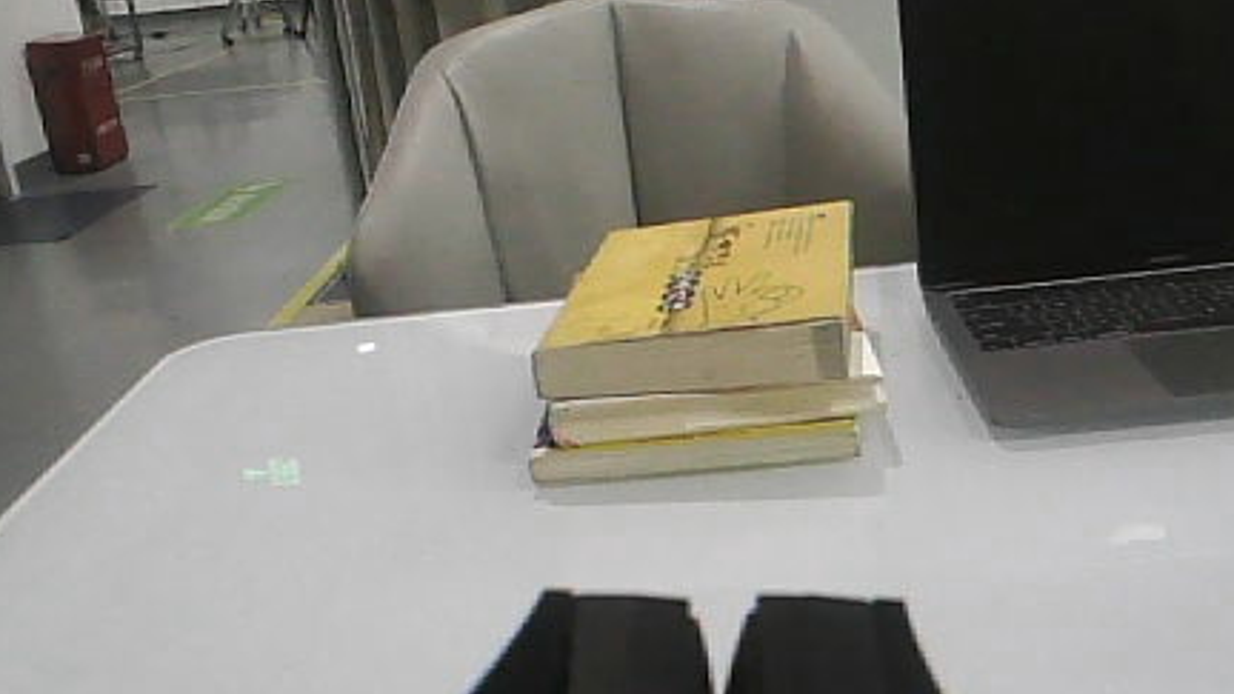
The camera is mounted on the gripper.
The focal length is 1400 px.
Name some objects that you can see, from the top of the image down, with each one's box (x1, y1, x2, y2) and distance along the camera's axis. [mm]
- yellow book: [534, 200, 851, 400]; 657 mm
- yellow book: [528, 417, 860, 483]; 637 mm

